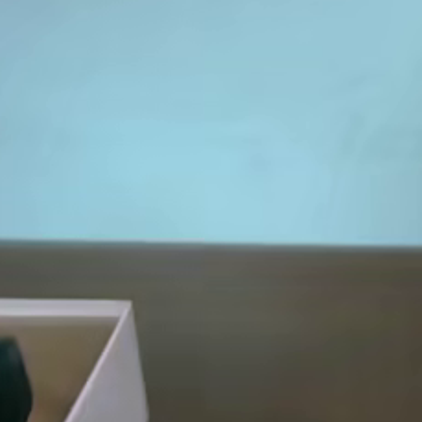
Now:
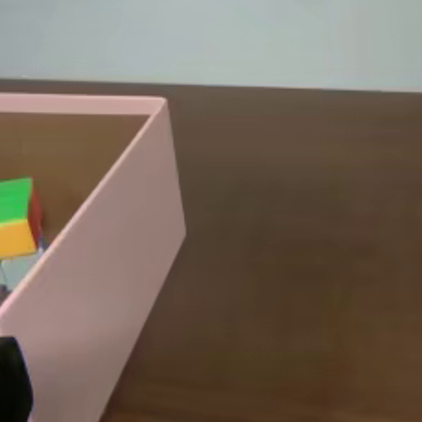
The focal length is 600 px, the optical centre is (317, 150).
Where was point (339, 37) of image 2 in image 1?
[291, 199]
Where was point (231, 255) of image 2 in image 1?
out of view
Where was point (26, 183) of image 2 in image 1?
hidden
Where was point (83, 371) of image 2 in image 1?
out of view
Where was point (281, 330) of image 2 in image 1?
out of view
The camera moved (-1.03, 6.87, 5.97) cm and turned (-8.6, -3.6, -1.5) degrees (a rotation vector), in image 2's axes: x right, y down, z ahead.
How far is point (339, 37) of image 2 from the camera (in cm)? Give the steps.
Same point in image 1: (291, 199)
Lens distortion: small
Corrected for the turn = (291, 199) rotated by (8.6, 3.6, 1.5) degrees = (329, 109)
Shift in y = 109 - 37 = 72 px
Pixels from centre = 109 - 150 = -41 px
Depth = (focal length * move down - pixels from centre * move ahead) / shift = (600 * 6.87 - (-41) * 5.97) / 72 = (4122 - (-244.77)) / 72 = 4366.77 / 72 = 60.6 cm
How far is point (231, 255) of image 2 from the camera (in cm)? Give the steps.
Same point in image 1: out of view, so can't triangulate
Estimated depth ≈ 39.2 cm
